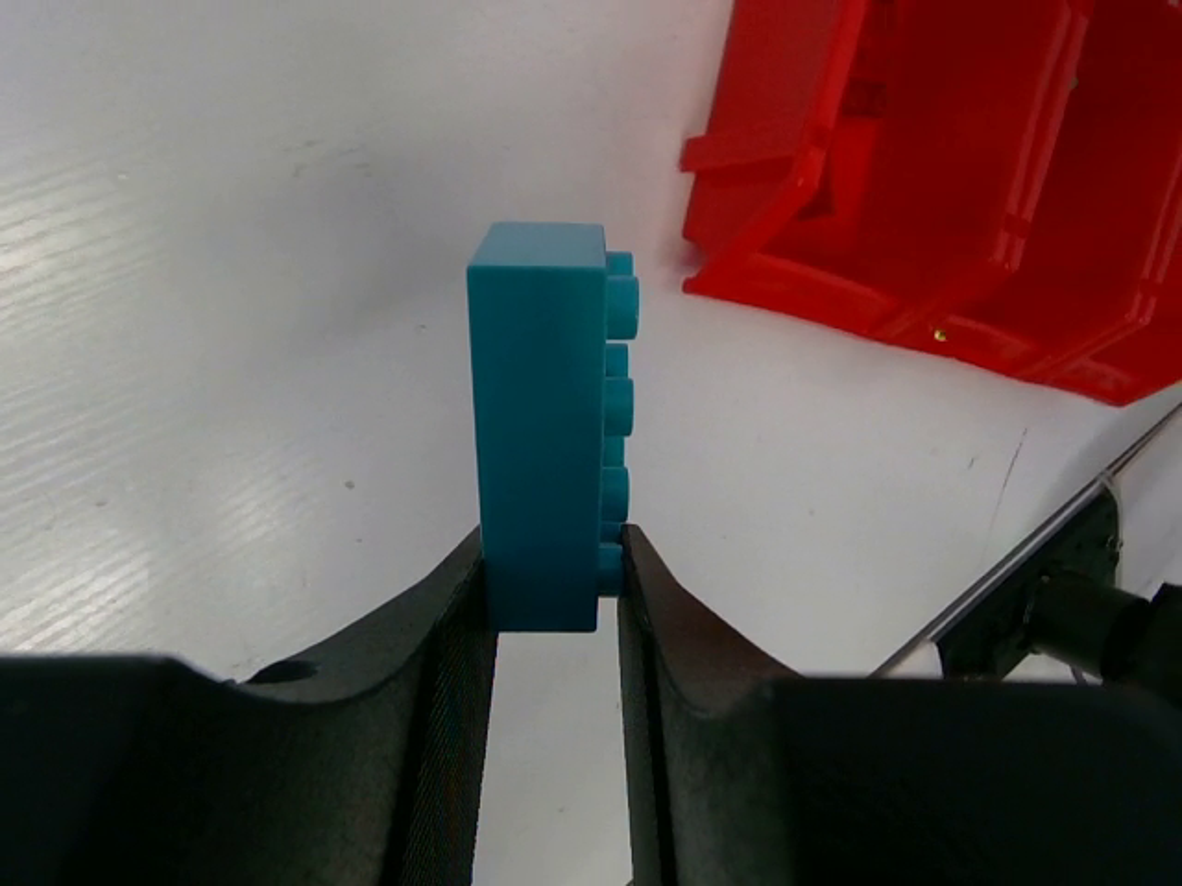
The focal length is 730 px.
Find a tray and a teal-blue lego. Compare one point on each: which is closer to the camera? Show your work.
Tray: pixel (961, 167), depth ≈ 31.0 cm
Teal-blue lego: pixel (540, 434), depth ≈ 11.2 cm
Depths: 11.2 < 31.0
Closer to the camera: teal-blue lego
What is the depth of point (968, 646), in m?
0.488
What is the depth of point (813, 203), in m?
0.337
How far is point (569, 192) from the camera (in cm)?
28.4
